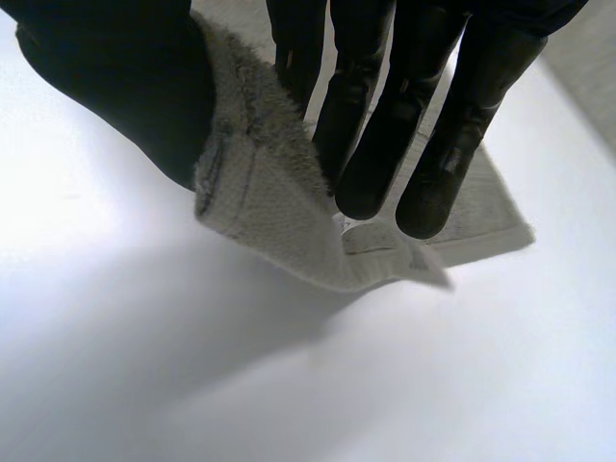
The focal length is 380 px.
Prompt: need distance point x=405, y=417 to point x=345, y=295
(1) 52.5 cm
(2) 5.3 cm
(3) 11.4 cm
(4) 24.5 cm
Response: 3

Prompt: How much larger is the depth of point x=466, y=237 than that of point x=405, y=417?
(1) 4.6 cm
(2) 21.3 cm
(3) 9.9 cm
Response: 3

Prompt: which is deeper point x=581, y=30 or point x=447, y=346
(1) point x=581, y=30
(2) point x=447, y=346
Response: 1

